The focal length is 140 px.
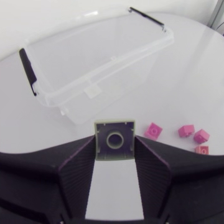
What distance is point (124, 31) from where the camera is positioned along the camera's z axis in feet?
1.13

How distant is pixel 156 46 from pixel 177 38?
0.41m

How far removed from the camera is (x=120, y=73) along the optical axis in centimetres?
24.7

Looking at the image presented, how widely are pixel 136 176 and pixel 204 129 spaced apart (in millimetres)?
232

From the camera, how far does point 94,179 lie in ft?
0.93

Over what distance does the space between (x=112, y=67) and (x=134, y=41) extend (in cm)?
19.9

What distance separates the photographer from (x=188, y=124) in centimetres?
34.1

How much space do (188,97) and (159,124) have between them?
138 millimetres

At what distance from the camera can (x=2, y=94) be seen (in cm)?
37.0

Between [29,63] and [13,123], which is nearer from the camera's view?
[29,63]

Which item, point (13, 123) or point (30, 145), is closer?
point (30, 145)

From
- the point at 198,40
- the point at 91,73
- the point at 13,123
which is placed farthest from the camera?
the point at 198,40

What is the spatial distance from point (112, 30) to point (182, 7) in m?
0.75

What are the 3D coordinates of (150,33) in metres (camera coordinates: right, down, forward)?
(0.090, -0.184, 0.286)

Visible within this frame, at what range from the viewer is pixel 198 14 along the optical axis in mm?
795

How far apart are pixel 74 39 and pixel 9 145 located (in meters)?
0.33

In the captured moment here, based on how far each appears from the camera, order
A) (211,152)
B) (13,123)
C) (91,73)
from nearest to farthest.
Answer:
(91,73)
(211,152)
(13,123)

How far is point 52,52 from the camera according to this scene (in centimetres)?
28.9

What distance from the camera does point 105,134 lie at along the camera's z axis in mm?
106

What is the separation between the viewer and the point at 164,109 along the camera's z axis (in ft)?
1.18

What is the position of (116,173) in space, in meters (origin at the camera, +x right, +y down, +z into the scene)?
(0.010, 0.137, 0.290)

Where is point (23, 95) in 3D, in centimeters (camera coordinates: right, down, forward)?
(-27.0, -4.6, 37.0)

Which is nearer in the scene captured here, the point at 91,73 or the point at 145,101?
the point at 91,73
